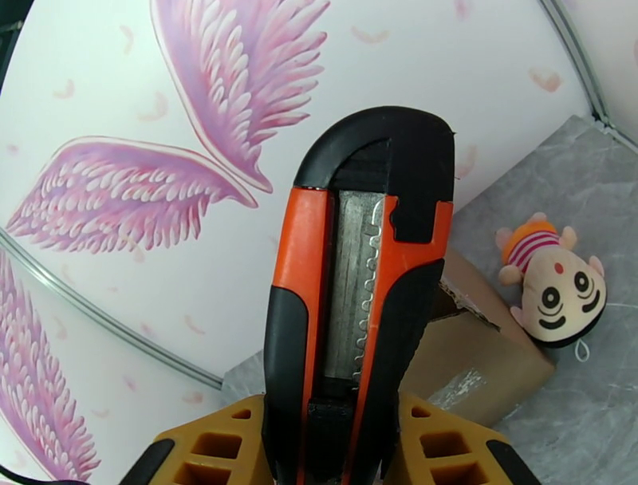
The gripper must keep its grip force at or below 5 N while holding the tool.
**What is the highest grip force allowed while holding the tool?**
5 N

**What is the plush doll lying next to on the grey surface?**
The plush doll is lying next to a brown cardboard box.

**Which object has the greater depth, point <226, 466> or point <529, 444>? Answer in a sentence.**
Of point <226, 466> and point <529, 444>, the camera is farther from point <529, 444>.

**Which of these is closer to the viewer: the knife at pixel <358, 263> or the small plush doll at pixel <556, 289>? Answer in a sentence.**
Checking the knife at pixel <358, 263> against the small plush doll at pixel <556, 289>, the one with less depth is the knife.

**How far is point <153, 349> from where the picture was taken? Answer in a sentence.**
The camera's distance to point <153, 349> comes out to 32.8 inches.

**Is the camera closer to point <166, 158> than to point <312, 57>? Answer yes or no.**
no

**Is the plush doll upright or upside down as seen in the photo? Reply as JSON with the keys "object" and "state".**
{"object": "plush doll", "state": "upside down"}

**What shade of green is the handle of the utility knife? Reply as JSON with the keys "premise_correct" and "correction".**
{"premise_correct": false, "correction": "The handle is not green; it is orange and black."}

